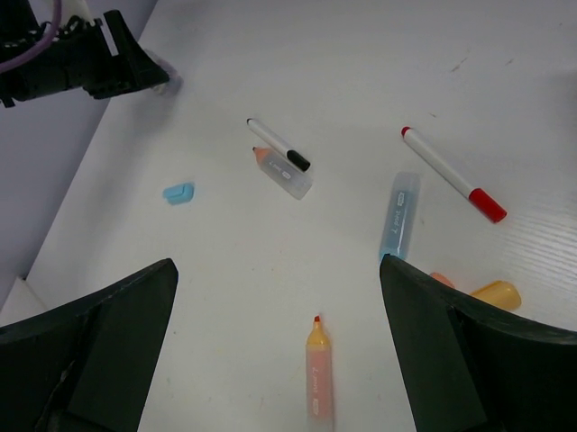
Would you say point <394, 175> or point <194, 155> is farther from the camera?
=> Point <194, 155>
Could you estimate how far point <377, 339> is from the camera? [centimeters]
=> 30.7 centimetres
In this picture, how far from the camera is point <19, 299>? [centimeters]
=> 67.6 centimetres
Estimate how far from the lens point <55, 150> is. [centimeters]
=> 69.2 centimetres
Which one's further back, point <324, 127> or point <453, 171>?
=> Point <324, 127>
Tell me the distance between point <394, 175> and point <377, 339>. [centimeters]
=> 15.3 centimetres
